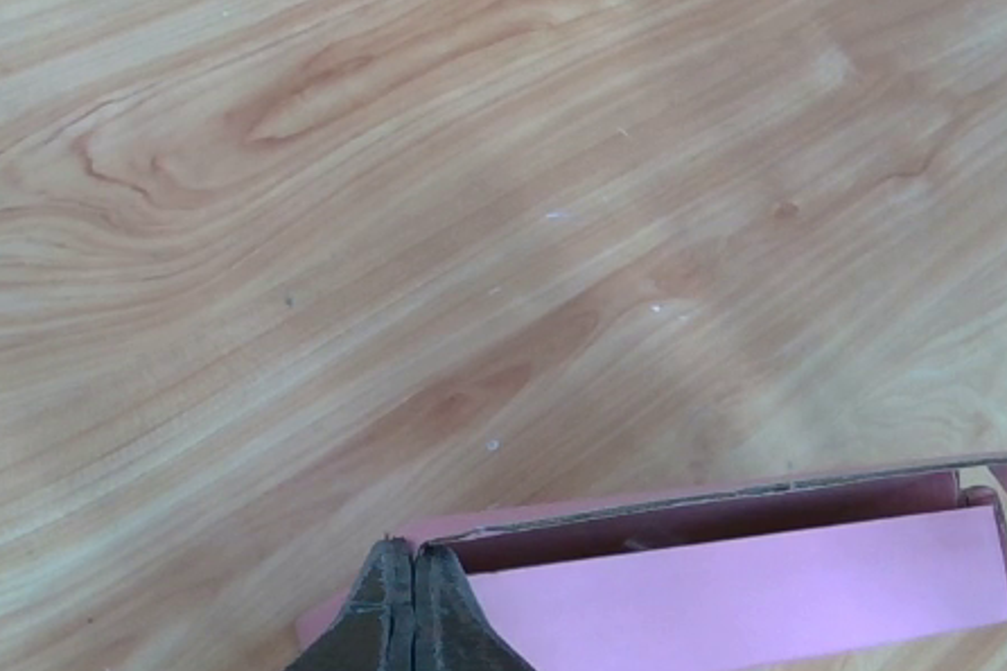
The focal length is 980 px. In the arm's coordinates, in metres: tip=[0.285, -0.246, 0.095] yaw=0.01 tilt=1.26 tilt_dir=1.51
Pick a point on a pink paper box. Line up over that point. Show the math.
Pink paper box: pixel (653, 588)
Going straight down, the gripper lands at: (327, 652)
Gap right in the image ≈ 0.041 m
Gap up in the image ≈ 0.000 m
Image right, in the arm's axes = (cos(yaw), sin(yaw)) = (cos(0.01), sin(0.01)) = (1.000, 0.010)
Image up, in the arm's axes = (-sin(yaw), cos(yaw)) = (-0.010, 1.000)
Move = gap right * image right + gap up * image up = 0.041 * (1.000, 0.010) + 0.000 * (-0.010, 1.000) = (0.041, 0.000) m
Goal = tip + move = (0.285, -0.246) + (0.041, 0.000) = (0.326, -0.246) m
Length of the move = sqrt(0.041^2 + 0.000^2) = 0.041 m
Lined up already (within 0.02 m)? 0.041 >= 0.02, so no
